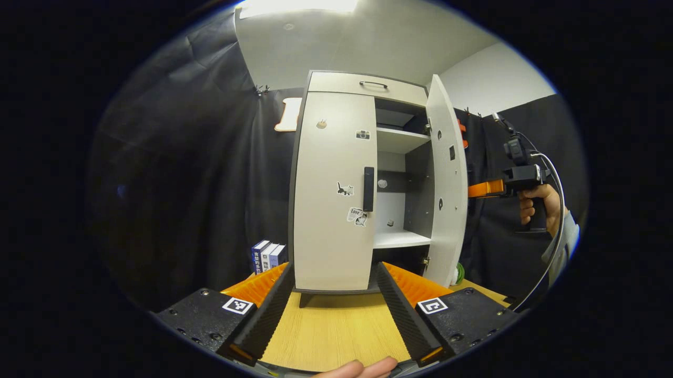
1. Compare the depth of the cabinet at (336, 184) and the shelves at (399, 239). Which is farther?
shelves
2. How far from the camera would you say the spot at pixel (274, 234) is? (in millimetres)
903
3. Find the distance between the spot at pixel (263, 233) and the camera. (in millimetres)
893
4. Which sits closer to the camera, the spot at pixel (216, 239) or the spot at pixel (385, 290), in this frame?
spot at pixel (385, 290)
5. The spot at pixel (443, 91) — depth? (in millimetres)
374
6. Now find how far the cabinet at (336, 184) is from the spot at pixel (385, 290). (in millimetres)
394
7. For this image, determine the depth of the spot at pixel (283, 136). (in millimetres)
918
